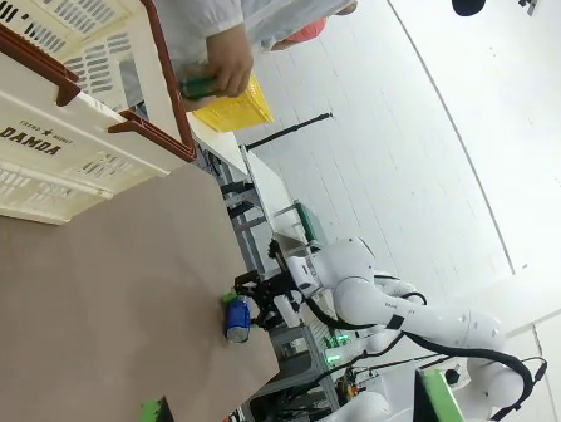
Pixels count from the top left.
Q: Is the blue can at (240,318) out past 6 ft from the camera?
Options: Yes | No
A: No
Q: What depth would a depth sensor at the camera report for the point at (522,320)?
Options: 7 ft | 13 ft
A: 13 ft
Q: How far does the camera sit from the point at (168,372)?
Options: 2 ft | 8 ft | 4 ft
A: 2 ft
